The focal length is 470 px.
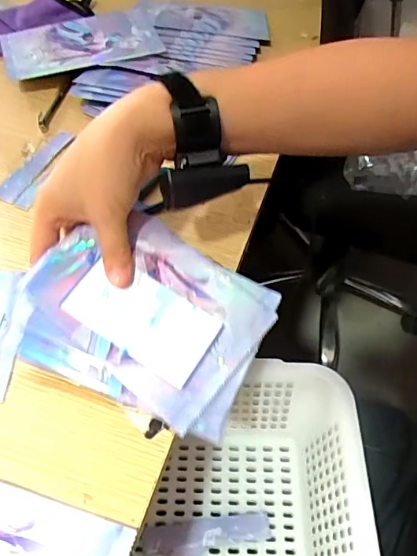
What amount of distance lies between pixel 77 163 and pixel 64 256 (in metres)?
0.08

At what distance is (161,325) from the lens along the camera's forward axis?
378 millimetres

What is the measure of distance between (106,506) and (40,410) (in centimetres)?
8.8

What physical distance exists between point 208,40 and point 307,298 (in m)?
0.77

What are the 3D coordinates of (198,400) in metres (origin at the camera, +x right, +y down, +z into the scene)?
(-0.007, 0.092, 0.357)

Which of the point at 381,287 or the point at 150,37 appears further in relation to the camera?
the point at 381,287

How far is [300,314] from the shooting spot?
128.3 cm

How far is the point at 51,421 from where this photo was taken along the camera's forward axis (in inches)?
14.10

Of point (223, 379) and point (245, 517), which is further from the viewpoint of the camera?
point (245, 517)

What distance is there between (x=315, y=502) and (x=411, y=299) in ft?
3.12

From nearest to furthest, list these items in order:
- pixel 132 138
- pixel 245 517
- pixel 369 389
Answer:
1. pixel 132 138
2. pixel 245 517
3. pixel 369 389

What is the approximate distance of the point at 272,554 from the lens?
0.44 m

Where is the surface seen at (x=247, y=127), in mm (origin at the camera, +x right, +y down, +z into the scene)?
(30, -116, 357)

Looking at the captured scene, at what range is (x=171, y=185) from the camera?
14.38 inches

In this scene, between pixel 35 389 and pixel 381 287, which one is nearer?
pixel 35 389

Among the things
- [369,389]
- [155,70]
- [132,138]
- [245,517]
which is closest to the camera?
[132,138]

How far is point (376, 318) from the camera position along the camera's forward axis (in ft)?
4.22

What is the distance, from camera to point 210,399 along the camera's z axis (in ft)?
1.18

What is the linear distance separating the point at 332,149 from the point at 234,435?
1.006 feet

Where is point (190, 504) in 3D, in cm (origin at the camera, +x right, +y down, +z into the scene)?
(-1.7, 22.3, 47.0)

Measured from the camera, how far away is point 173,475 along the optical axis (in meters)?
0.49

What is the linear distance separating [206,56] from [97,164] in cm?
36.9

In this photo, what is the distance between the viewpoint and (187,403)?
35.6 cm
